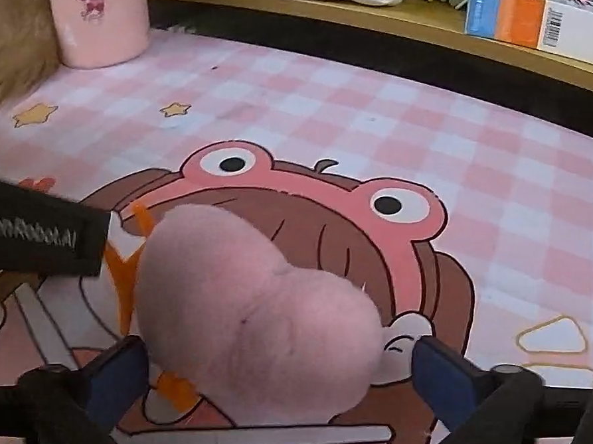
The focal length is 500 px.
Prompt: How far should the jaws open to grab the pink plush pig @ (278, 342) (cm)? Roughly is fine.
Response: roughly 7 centimetres

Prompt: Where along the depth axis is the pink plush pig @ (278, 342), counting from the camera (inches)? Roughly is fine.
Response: roughly 5 inches

